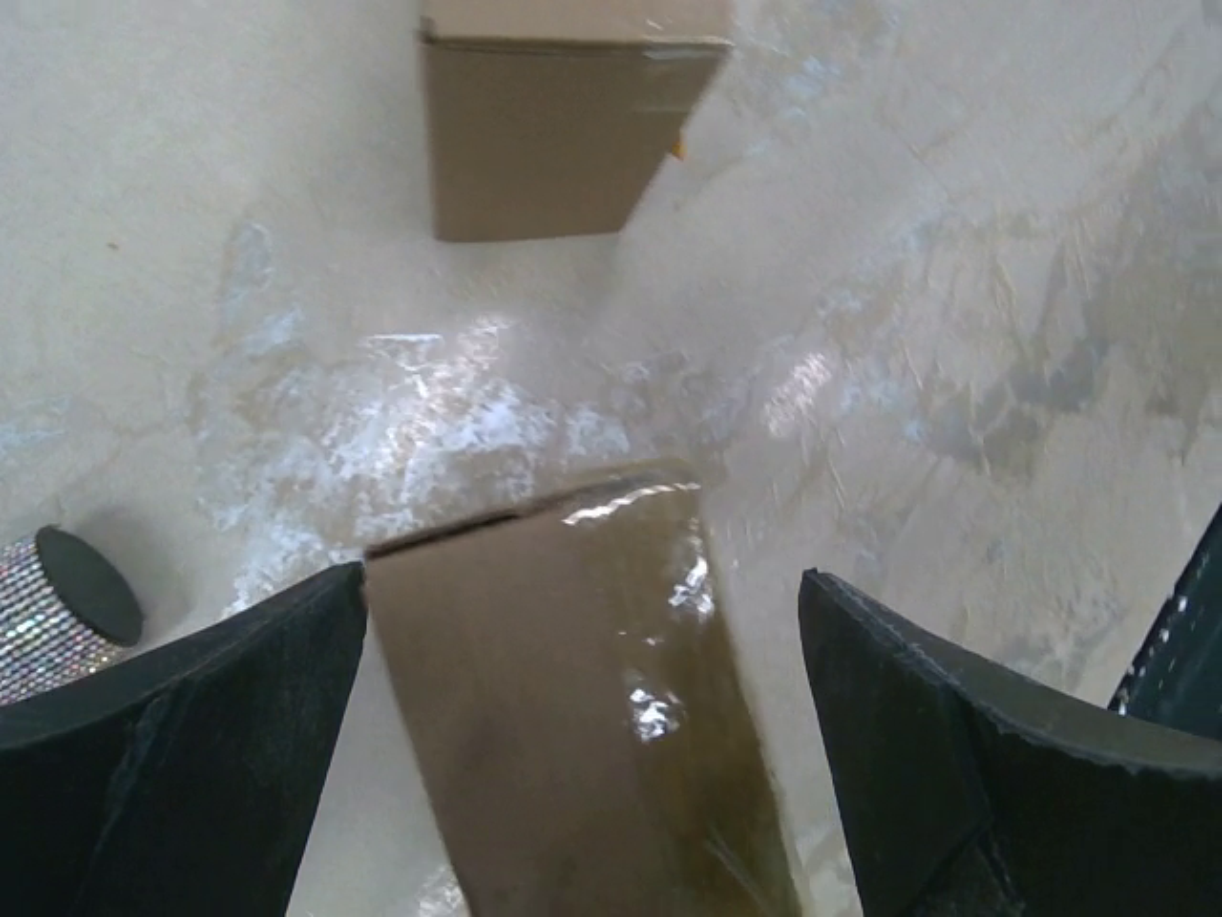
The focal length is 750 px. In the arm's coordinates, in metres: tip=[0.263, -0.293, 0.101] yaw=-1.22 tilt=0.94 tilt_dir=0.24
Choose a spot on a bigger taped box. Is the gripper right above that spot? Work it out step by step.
Bigger taped box: pixel (558, 100)
Where the gripper would land: (582, 587)
Gap right in the image ≈ -0.006 m
Gap up in the image ≈ 0.102 m
Image right, in the arm's axes = (cos(yaw), sin(yaw)) = (cos(-1.22), sin(-1.22)) = (0.344, -0.939)
Image up, in the arm's axes = (-sin(yaw), cos(yaw)) = (0.939, 0.344)
Move = gap right · image right + gap up · image up = -0.006 · (0.344, -0.939) + 0.102 · (0.939, 0.344) = (0.094, 0.041) m
New position = tip + move = (0.263, -0.293) + (0.094, 0.041) = (0.357, -0.252) m
Length of the move = √(0.094² + 0.041²) = 0.103 m
Lined up (within 0.02 m)? 0.103 ≥ 0.02, so no
